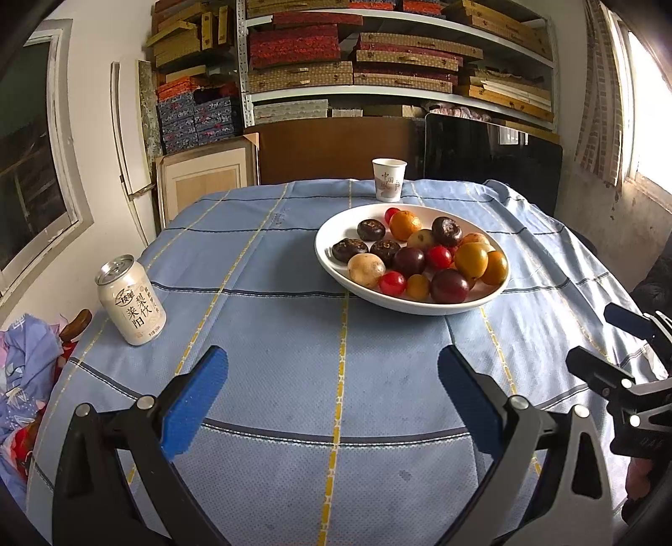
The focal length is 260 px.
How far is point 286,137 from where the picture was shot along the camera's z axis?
3.908 ft

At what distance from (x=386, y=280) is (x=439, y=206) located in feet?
1.11

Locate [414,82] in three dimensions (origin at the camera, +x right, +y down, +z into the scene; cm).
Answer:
(42.4, -100.3, 100.9)

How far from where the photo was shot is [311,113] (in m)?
1.17

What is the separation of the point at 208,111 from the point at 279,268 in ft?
4.61

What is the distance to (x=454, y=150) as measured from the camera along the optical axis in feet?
3.60

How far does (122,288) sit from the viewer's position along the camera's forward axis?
196mm

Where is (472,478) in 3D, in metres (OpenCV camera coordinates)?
(0.102, 0.146, 0.123)

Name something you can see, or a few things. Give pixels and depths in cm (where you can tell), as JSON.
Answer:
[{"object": "white plate", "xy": [336, 271]}, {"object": "blue checked tablecloth", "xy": [272, 319], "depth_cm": 26.8}, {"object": "white drink can", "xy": [131, 305], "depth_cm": 20.6}, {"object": "paper cup", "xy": [389, 179], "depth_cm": 49.6}]

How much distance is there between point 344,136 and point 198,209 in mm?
939

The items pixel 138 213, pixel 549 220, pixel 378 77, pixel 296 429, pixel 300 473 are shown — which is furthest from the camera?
pixel 138 213

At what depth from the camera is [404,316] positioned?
263 millimetres

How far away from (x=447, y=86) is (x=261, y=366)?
149.6 cm

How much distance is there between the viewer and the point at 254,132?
3.781 ft

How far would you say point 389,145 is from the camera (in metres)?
1.20

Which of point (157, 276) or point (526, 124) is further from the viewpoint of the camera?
point (526, 124)

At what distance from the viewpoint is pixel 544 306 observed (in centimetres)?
25.6

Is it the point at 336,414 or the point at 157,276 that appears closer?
the point at 336,414
